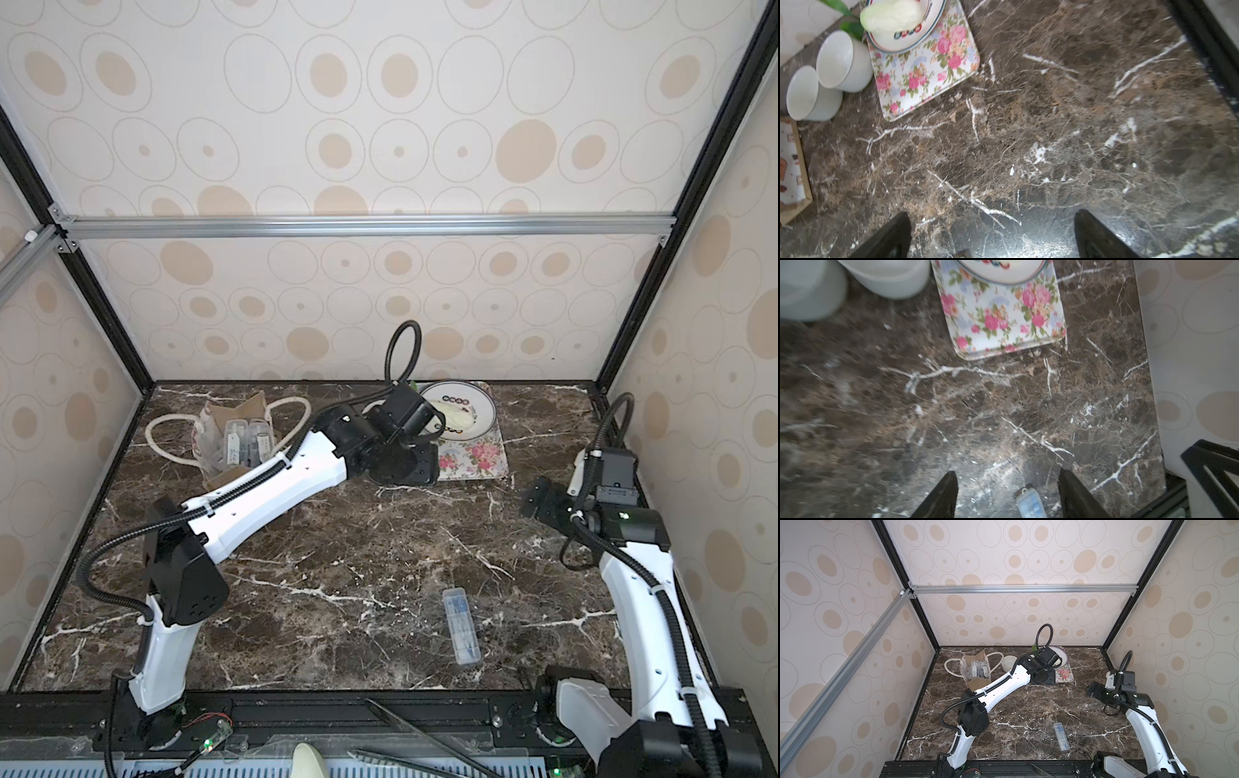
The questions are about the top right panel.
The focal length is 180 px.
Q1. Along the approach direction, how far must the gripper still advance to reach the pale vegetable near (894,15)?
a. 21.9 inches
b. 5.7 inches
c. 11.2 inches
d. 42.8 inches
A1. c

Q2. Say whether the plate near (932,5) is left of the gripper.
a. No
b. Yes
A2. b

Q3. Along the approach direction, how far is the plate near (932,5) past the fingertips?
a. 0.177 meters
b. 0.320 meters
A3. b

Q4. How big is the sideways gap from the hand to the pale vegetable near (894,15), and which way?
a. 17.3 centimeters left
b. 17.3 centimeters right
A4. a

